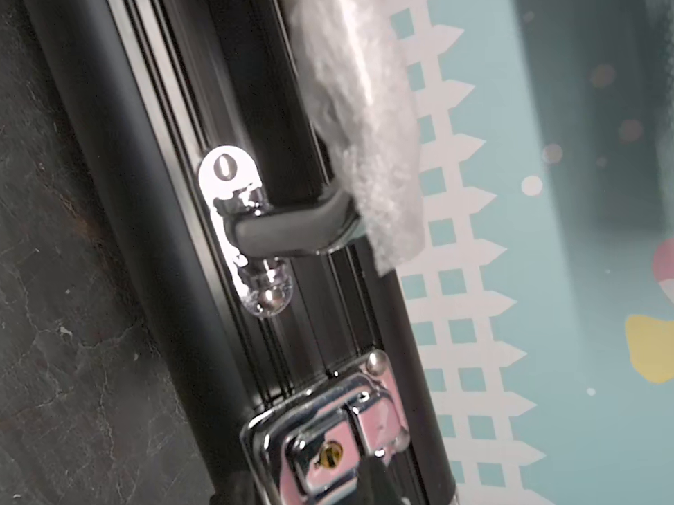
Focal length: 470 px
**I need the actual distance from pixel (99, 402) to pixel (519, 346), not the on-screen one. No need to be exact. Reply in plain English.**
Just about 495 millimetres.

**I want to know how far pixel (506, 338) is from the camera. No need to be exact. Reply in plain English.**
Looks like 599 millimetres.

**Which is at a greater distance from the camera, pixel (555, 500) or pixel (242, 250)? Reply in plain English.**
Pixel (555, 500) sits farther back.

